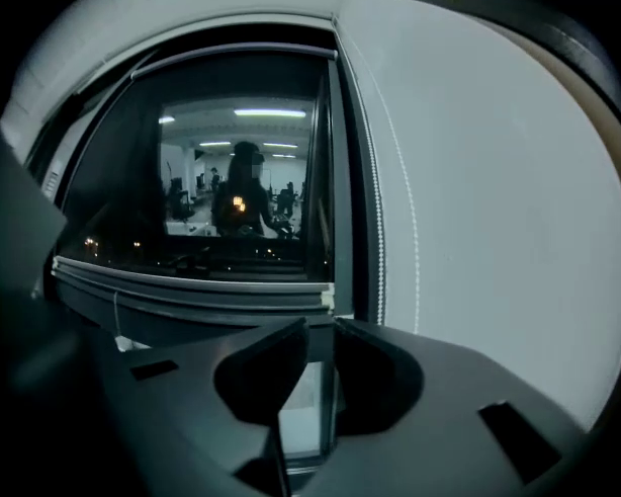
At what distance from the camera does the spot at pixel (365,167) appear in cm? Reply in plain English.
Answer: From the lens, the spot at pixel (365,167) is about 22.4 cm away.
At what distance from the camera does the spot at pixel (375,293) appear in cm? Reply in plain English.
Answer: From the lens, the spot at pixel (375,293) is about 19.7 cm away.
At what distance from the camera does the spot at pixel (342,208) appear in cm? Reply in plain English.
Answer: From the lens, the spot at pixel (342,208) is about 23.4 cm away.
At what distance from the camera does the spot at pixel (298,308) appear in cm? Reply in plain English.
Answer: From the lens, the spot at pixel (298,308) is about 21.3 cm away.
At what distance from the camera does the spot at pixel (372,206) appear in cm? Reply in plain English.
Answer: From the lens, the spot at pixel (372,206) is about 21.4 cm away.
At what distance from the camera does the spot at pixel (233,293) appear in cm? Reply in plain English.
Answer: From the lens, the spot at pixel (233,293) is about 20.0 cm away.
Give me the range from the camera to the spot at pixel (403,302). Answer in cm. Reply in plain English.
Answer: The depth at the spot at pixel (403,302) is 16.3 cm.
